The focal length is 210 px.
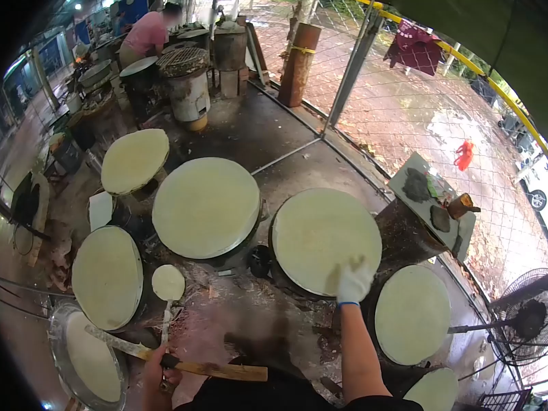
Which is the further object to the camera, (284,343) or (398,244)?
(284,343)

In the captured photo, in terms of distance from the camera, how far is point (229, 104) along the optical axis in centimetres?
227.9

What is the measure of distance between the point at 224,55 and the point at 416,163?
2.16m

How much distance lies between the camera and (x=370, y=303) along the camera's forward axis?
0.61 metres

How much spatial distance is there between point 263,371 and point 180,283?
0.31 m

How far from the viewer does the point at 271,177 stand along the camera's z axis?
5.835 feet

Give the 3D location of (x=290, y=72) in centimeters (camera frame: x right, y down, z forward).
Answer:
(15.4, -154.7, 207.9)

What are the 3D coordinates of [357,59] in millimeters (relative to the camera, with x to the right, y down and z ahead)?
(764, -1438, 1560)

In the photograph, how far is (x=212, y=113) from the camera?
219.1 cm

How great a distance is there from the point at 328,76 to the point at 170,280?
3.94 meters

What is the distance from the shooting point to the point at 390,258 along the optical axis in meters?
0.92

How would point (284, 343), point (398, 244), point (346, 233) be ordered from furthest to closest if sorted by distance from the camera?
point (284, 343), point (398, 244), point (346, 233)

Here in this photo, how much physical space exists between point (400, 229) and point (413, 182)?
21.6cm

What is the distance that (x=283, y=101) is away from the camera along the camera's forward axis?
227.9 cm

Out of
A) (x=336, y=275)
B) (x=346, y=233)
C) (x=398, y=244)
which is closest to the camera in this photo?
(x=336, y=275)

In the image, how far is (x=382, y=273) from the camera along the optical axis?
72.8 cm

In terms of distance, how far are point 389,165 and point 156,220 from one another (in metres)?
2.29

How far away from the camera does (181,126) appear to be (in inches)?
82.67

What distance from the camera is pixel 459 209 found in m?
0.62

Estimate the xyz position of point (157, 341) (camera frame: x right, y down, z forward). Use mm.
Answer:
(-800, 876, 1016)

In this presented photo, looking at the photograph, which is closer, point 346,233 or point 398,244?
point 346,233

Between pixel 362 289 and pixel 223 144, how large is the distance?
1.84m

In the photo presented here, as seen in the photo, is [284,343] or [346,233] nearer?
[346,233]
